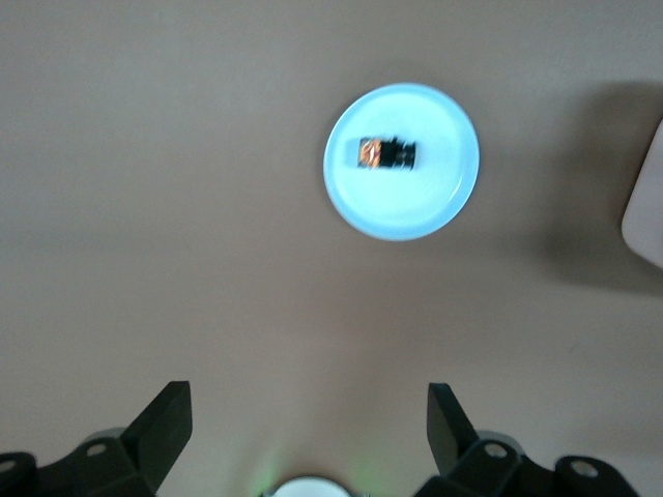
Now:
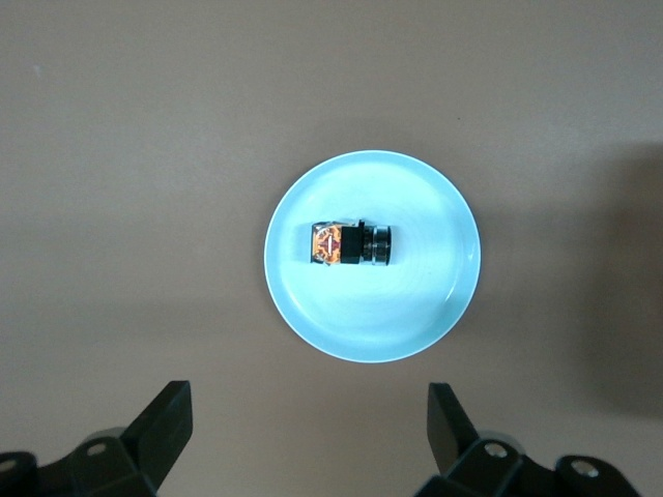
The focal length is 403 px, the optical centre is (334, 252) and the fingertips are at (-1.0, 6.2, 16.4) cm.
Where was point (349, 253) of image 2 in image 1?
[385, 160]
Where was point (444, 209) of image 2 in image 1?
[455, 130]
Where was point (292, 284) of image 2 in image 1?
[342, 183]
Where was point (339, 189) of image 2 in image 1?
[379, 113]
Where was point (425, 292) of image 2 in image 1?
[437, 191]
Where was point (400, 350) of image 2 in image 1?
[416, 232]
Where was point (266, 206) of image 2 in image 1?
[326, 125]
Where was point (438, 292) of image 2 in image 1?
[446, 191]
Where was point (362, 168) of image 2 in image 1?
[397, 97]
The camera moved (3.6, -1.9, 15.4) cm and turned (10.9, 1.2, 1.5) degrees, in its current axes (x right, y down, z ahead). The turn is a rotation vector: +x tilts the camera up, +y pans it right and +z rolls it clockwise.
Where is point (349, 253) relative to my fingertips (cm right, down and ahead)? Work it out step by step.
Same point in image 1: (385, 160)
Lens distortion: small
Corrected for the turn = (385, 160) rotated by (-10.9, -1.2, -1.5) degrees = (374, 237)
Parallax in x = 374 - 349 = 25 px
Pixels from centre = 374 - 334 = 40 px
Depth = (focal length * move right - pixels from centre * move ahead) / parallax = (403 * 3.6 - 40 * 15.4) / 25 = (1450.8 - 616) / 25 = 834.8 / 25 = 33.4 cm
Right of the camera = (x - centre x) * depth / focal length = (349 - 334) * 33.4 / 403 = 1.2 cm
Down from the camera = (y - centre y) * depth / focal length = (253 - 252) * 33.4 / 403 = 0.1 cm
Offset = (right, down, depth) - fingertips = (1.2, 0.1, 33.4) - (-1.0, 6.2, 16.4) = (2.2, -6.1, 17.0) cm
Between the fingers? no
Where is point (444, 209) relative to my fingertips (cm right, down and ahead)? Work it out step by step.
Same point in image 1: (455, 130)
Lens distortion: small
Corrected for the turn = (455, 130) rotated by (-10.9, -1.2, -1.5) degrees = (439, 208)
Parallax in x = 439 - 444 = -5 px, too small to triangulate
Depth by eye ≈ 34.8 cm
Right of the camera = (x - centre x) * depth / focal length = (444 - 334) * 34.8 / 403 = 9.5 cm
Down from the camera = (y - centre y) * depth / focal length = (209 - 252) * 34.8 / 403 = -3.7 cm
Offset = (right, down, depth) - fingertips = (9.5, -3.7, 34.8) - (-1.0, 6.2, 16.4) = (10.5, -9.9, 18.4) cm
Between the fingers? no
